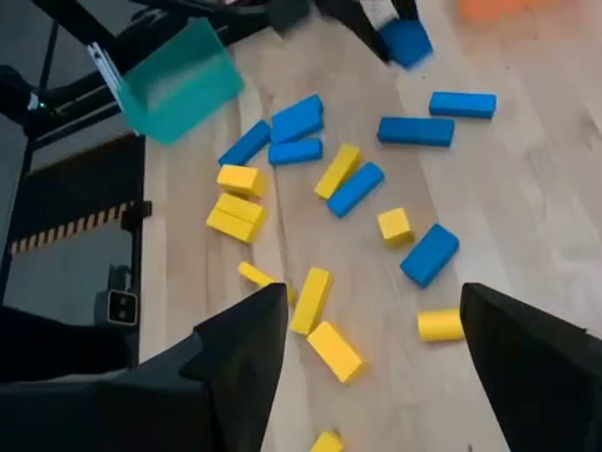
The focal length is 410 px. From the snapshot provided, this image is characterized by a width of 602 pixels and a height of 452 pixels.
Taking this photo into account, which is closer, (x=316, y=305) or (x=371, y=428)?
(x=371, y=428)

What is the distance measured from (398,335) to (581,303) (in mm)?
178

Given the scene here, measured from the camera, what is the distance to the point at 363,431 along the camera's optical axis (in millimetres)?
401

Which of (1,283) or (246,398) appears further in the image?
(1,283)

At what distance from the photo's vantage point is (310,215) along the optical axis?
51.9cm

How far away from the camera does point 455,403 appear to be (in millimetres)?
373

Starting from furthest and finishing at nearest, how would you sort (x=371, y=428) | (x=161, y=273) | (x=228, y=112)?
(x=228, y=112) → (x=161, y=273) → (x=371, y=428)

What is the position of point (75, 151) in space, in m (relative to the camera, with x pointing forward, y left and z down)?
(2.345, 1.230, -0.410)

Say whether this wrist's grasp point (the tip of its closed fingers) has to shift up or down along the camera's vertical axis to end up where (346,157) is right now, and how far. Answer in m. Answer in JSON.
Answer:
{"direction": "up", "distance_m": 0.105}

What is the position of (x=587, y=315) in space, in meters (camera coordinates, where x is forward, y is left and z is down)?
(0.350, -0.266, 0.083)

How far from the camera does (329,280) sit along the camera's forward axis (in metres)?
0.466

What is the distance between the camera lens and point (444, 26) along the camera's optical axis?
53.7 cm

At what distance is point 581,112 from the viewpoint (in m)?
0.417

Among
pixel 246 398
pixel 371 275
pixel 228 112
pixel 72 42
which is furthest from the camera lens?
pixel 72 42

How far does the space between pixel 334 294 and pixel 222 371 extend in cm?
41.0

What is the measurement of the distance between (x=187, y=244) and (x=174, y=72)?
0.315m

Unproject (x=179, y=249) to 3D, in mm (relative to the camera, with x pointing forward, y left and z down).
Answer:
(590, 169, 33)

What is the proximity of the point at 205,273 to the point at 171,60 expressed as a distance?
371 millimetres

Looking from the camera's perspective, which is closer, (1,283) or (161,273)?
(161,273)

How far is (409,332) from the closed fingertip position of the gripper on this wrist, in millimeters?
334

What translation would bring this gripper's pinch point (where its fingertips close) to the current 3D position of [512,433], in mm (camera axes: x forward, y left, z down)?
(-31, -21, 23)

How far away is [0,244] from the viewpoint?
230.5 centimetres

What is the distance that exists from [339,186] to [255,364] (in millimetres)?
436

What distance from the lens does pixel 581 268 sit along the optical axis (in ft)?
1.200

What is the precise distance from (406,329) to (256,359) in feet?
1.211

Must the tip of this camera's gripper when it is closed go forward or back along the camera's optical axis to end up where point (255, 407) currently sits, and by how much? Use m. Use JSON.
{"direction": "back", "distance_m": 0.028}

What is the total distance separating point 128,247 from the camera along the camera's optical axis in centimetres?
64.6
